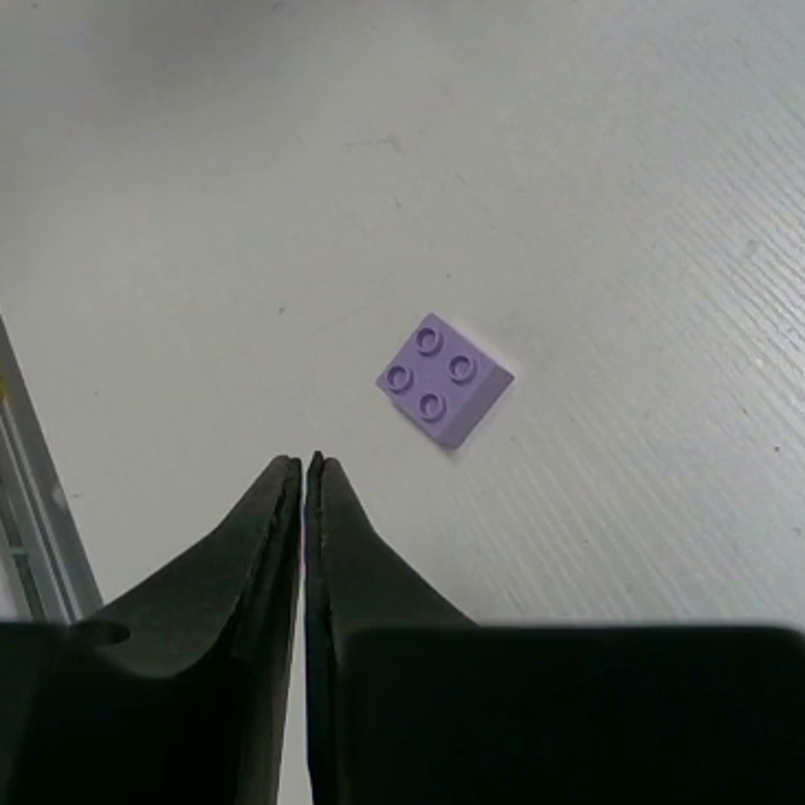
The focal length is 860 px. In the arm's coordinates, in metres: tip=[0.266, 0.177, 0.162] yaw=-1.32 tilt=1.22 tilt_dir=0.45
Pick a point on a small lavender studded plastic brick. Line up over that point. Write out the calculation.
Small lavender studded plastic brick: pixel (440, 379)
Spot straight below the gripper: (542, 548)
Offset right in the image ≈ -0.025 m
Offset up in the image ≈ 0.055 m
Image right, in the arm's axes = (cos(yaw), sin(yaw)) = (cos(-1.32), sin(-1.32)) = (0.248, -0.969)
Image up, in the arm's axes = (-sin(yaw), cos(yaw)) = (0.969, 0.248)
Move = offset right × image right + offset up × image up = -0.025 × (0.248, -0.969) + 0.055 × (0.969, 0.248) = (0.047, 0.038) m
Goal = tip + move = (0.266, 0.177) + (0.047, 0.038) = (0.313, 0.215) m
Length of the move = √(0.047² + 0.038²) = 0.060 m
Lined up before moving (within 0.02 m)? 0.060 ≥ 0.02, so no
